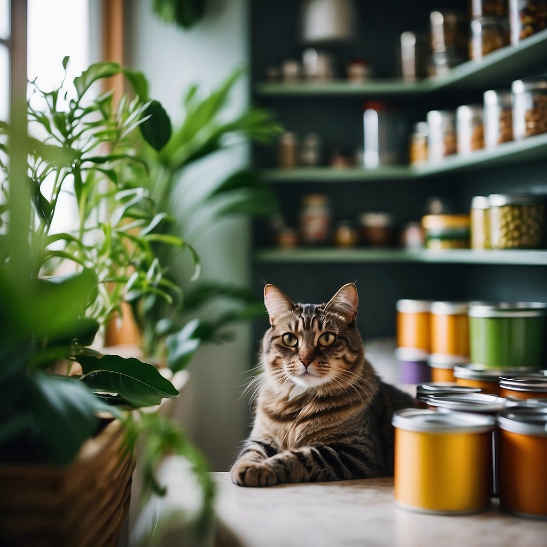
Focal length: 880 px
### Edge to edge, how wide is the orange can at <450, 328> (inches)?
3.3

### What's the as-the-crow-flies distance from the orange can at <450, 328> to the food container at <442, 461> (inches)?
24.5

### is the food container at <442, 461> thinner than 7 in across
Yes

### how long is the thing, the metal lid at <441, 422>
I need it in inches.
3.7

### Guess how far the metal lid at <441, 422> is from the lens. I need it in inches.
32.0

